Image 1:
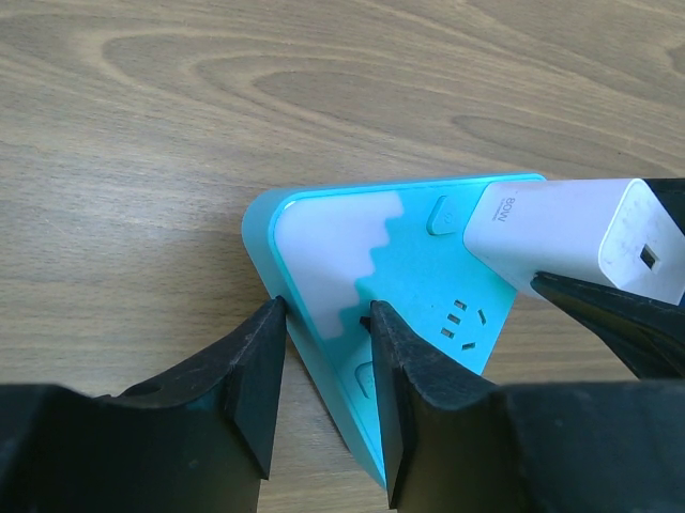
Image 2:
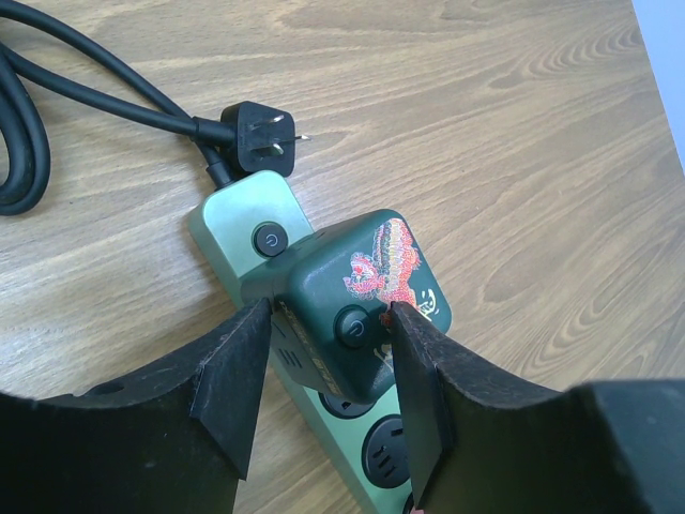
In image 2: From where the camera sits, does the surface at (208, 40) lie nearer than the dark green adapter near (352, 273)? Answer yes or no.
No
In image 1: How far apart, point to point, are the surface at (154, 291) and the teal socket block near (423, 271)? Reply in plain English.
Roughly 106mm in a straight line.
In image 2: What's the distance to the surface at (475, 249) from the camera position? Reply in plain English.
Somewhere near 300mm.
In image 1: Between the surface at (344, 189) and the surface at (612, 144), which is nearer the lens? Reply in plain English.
Closer: the surface at (344, 189)
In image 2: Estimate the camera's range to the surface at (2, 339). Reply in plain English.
Its depth is about 165mm.
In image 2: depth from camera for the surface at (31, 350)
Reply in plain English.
Approximately 170mm.
